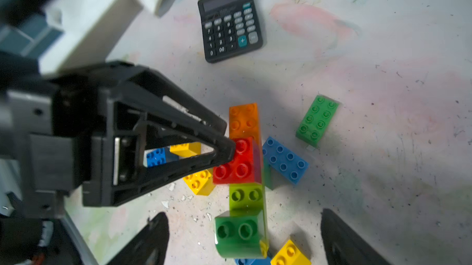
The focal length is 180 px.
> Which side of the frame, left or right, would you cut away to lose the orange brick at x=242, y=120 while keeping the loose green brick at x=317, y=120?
Left
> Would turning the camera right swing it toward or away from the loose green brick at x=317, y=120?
Toward
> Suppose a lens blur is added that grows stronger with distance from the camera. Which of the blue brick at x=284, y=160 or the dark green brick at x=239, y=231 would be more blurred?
The blue brick
